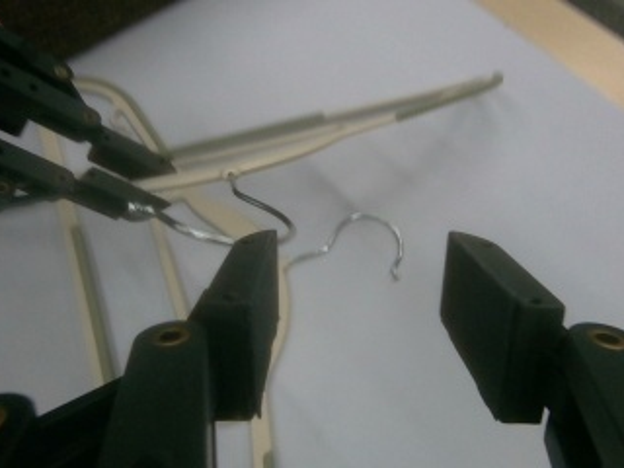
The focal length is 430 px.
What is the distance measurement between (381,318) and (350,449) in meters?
0.08

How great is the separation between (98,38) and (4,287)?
8.18 inches

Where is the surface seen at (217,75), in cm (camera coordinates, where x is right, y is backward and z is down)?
(-8.0, -36.0, -13.5)

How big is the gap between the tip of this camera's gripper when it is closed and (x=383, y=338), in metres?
0.17

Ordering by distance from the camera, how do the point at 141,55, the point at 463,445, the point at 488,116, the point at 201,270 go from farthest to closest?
the point at 141,55 → the point at 488,116 → the point at 201,270 → the point at 463,445

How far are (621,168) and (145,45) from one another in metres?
0.41

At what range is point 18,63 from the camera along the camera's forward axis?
0.19 m

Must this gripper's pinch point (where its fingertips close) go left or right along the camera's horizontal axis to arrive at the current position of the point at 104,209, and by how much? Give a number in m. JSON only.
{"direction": "left", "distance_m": 0.111}

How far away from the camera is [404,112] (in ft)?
1.13

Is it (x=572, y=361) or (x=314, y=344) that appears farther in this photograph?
(x=314, y=344)

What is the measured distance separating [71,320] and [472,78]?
35.9 cm

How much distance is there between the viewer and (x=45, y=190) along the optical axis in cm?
18.8

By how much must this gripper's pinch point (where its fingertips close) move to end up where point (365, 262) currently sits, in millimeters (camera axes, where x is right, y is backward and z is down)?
(25, -177, 13)

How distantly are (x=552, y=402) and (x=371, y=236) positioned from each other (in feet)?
0.75

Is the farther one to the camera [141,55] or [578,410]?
[141,55]

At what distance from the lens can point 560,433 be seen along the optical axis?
0.213ft

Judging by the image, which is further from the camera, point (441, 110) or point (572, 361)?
point (441, 110)

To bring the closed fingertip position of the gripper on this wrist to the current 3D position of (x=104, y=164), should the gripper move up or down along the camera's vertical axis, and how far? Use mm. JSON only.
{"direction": "up", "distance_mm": 41}

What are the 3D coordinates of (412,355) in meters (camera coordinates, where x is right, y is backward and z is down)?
(0.063, -0.263, 0.076)

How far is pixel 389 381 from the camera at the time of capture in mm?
257

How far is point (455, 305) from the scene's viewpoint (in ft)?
0.30

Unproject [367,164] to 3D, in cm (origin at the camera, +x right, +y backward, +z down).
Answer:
(4.3, -32.3, -5.3)

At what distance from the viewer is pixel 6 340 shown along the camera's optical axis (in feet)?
0.88

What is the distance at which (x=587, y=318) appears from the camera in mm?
273

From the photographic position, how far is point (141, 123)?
0.34 meters

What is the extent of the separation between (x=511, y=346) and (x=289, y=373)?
0.670 ft

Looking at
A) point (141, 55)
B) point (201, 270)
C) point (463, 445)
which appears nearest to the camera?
point (463, 445)
